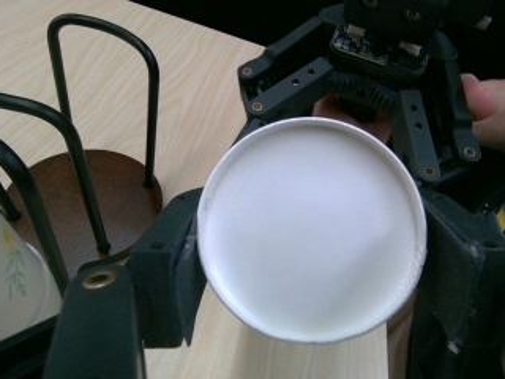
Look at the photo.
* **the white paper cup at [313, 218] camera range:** 8.3 cm
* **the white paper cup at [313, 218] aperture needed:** 5.4 cm
